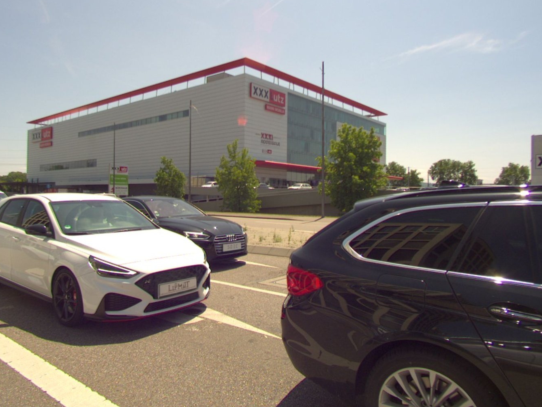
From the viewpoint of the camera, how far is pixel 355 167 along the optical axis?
3395cm

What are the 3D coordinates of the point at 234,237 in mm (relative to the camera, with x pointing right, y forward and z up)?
(-721, 7838, -631)

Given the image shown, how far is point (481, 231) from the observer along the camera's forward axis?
2.16m

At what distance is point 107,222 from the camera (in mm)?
6212

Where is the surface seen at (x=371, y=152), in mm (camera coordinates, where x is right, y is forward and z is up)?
(8180, 34269, 4108)

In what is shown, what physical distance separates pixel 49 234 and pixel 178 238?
5.06 feet

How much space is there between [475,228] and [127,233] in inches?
153

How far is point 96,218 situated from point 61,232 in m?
1.39

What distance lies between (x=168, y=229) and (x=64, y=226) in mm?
1378

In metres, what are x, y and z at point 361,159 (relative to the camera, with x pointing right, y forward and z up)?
(7.57, 35.37, 3.66)

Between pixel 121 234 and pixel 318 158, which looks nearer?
pixel 121 234

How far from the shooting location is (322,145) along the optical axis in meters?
31.1

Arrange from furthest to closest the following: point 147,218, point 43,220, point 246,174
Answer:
point 246,174 → point 147,218 → point 43,220

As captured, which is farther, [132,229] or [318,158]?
[318,158]

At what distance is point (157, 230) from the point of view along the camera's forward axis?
5.34m

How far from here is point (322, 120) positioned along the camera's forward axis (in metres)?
31.1

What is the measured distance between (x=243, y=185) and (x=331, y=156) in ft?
34.5

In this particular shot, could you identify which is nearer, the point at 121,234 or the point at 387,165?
the point at 121,234

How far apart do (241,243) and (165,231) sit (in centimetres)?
260

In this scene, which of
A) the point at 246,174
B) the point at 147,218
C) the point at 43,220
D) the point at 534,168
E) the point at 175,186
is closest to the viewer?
the point at 43,220

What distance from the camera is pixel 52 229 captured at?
15.0ft

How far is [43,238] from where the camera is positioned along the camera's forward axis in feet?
15.1

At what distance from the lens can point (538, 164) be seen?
107ft
